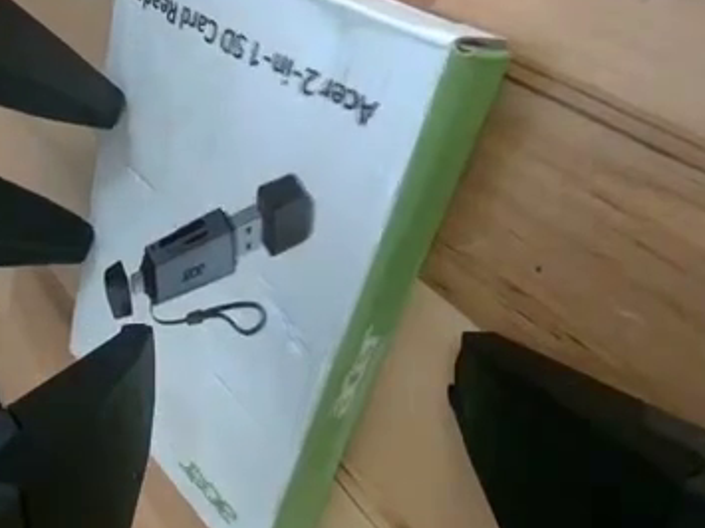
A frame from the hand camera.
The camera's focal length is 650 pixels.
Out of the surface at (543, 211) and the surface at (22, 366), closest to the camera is the surface at (543, 211).
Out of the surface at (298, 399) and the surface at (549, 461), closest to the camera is the surface at (549, 461).
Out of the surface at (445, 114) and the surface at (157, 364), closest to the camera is the surface at (445, 114).
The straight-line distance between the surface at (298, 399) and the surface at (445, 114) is 55 millimeters.
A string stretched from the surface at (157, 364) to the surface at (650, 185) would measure 101 millimeters.
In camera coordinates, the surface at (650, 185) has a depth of 91 millimeters.
